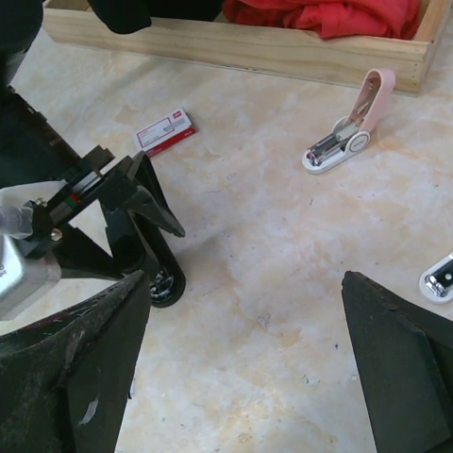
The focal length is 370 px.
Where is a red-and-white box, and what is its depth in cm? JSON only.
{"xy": [165, 132], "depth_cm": 42.1}
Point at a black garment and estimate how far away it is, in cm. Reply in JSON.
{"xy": [125, 16], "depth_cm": 36.9}
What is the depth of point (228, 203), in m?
0.371
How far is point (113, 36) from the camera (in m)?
0.512
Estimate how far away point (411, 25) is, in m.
0.368
